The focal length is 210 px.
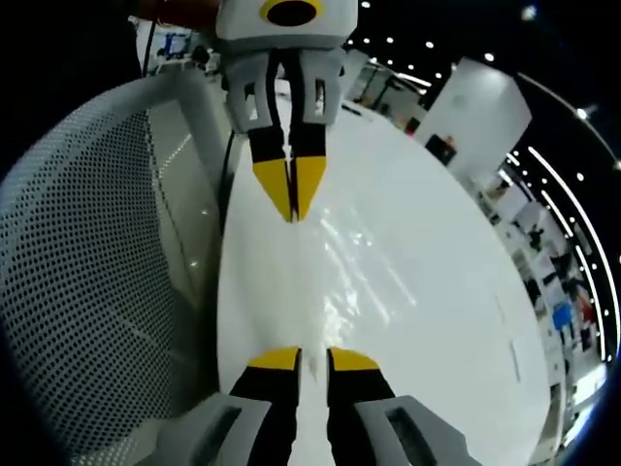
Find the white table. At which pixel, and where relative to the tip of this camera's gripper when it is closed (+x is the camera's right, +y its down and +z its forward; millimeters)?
[446, 301], offset (204, 32, 141)

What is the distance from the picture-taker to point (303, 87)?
10.5 centimetres

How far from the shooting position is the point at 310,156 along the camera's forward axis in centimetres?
12.8

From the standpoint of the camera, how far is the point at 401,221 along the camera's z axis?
0.35 m

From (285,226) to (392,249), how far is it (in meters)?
0.16

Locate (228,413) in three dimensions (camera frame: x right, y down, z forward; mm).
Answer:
(-26, 53, 45)

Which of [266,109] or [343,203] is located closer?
[266,109]

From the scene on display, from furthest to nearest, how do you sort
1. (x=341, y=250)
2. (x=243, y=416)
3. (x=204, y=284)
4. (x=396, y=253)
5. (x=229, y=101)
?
(x=396, y=253) > (x=341, y=250) > (x=204, y=284) > (x=229, y=101) > (x=243, y=416)

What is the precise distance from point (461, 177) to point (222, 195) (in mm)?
2818

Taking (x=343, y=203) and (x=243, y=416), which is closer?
(x=243, y=416)

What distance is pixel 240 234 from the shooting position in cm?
21.1

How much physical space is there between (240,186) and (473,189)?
9.285 ft

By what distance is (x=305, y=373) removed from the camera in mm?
148

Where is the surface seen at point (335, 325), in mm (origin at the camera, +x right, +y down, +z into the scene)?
(23, 76, 186)

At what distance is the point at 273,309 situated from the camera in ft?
0.57

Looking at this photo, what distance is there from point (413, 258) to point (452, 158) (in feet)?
8.58

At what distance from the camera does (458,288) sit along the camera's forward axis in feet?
0.99

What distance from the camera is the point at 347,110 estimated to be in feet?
3.10
